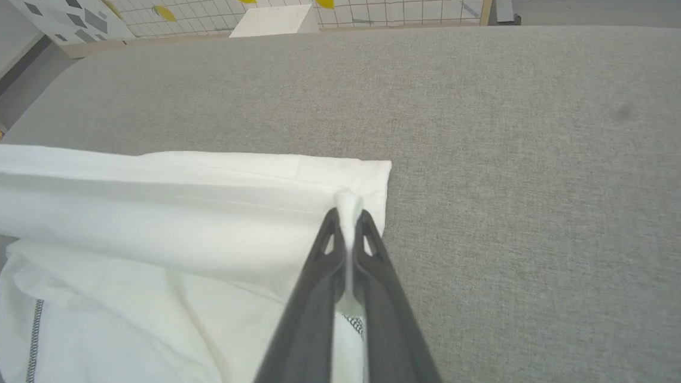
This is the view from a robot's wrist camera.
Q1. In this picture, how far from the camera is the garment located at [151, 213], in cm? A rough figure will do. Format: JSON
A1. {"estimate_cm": 18}

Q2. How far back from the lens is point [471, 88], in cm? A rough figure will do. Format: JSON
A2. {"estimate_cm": 26}

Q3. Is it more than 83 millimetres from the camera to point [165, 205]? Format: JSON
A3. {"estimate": true}

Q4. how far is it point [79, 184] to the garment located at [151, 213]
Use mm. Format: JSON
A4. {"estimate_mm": 53}

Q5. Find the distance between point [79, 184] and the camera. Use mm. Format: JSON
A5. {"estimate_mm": 181}

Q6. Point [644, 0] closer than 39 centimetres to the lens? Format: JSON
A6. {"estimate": false}

